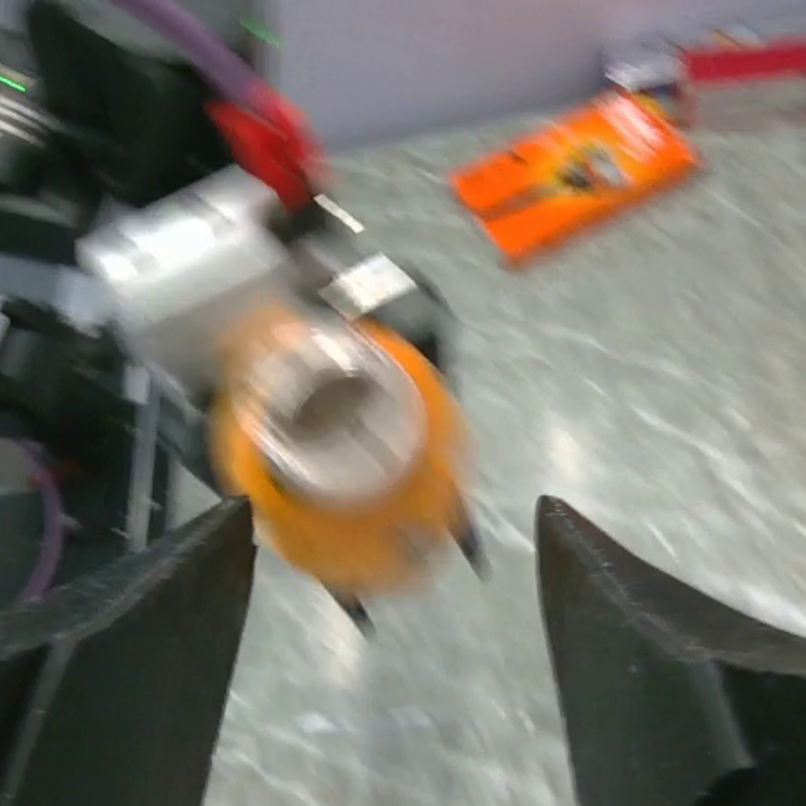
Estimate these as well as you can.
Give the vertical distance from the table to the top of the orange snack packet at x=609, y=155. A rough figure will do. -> 2 cm
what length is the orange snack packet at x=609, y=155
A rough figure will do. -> 18 cm
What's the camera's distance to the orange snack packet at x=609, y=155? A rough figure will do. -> 59 cm
